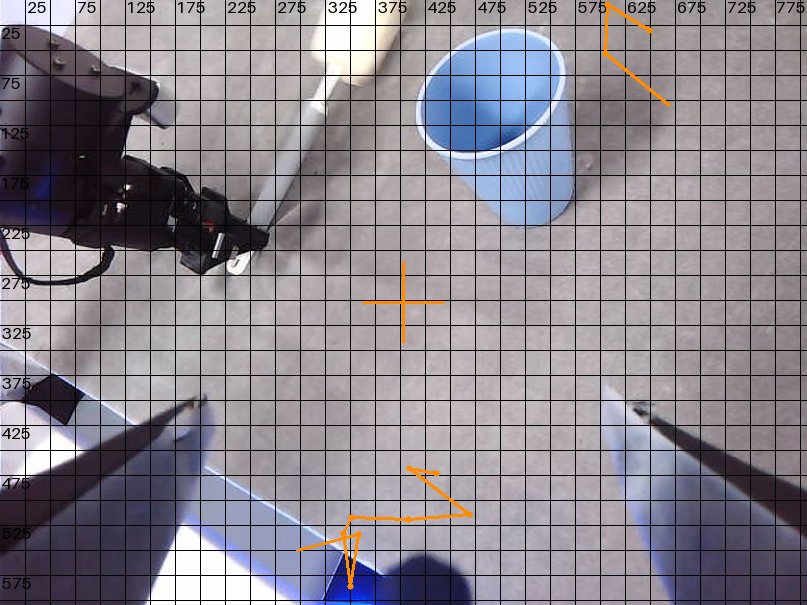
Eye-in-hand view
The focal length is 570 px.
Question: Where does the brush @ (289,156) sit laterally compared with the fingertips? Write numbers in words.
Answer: ten centimetres left

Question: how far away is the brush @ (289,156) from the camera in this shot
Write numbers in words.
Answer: forty-eight centimetres

